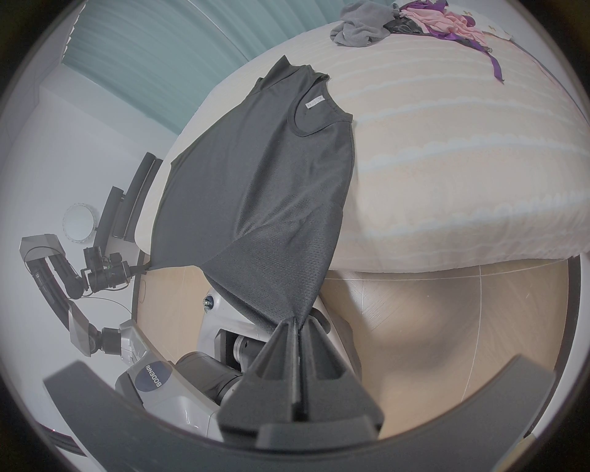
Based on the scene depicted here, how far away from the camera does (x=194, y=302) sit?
0.889 meters

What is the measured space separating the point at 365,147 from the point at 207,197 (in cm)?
27.0

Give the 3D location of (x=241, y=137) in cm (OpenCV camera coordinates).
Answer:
(-10.6, -19.6, 27.7)

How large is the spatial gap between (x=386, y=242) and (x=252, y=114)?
365 mm

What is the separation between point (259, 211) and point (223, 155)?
0.197 metres

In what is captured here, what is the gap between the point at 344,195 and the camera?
0.145m

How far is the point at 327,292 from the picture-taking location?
0.556 m

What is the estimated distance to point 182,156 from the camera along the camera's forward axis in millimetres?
464

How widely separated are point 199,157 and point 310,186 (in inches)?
15.40

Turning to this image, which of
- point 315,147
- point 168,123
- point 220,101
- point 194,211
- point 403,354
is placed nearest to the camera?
point 315,147

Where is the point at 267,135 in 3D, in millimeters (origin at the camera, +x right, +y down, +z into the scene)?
(-45, -166, 233)

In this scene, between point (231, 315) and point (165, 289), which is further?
point (165, 289)

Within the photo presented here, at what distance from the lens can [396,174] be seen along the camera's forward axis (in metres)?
0.130

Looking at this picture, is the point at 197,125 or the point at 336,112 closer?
the point at 336,112

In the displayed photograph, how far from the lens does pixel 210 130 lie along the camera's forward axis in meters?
0.405

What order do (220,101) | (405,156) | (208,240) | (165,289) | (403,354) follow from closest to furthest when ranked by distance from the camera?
1. (405,156)
2. (208,240)
3. (403,354)
4. (220,101)
5. (165,289)

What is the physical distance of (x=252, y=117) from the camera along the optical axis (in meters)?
0.291

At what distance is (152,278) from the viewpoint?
1.430m

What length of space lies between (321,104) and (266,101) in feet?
0.548

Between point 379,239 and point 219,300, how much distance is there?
43.7cm

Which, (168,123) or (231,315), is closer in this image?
(231,315)

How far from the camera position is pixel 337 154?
0.161m

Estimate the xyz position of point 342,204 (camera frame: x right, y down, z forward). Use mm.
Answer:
(45, -30, 145)
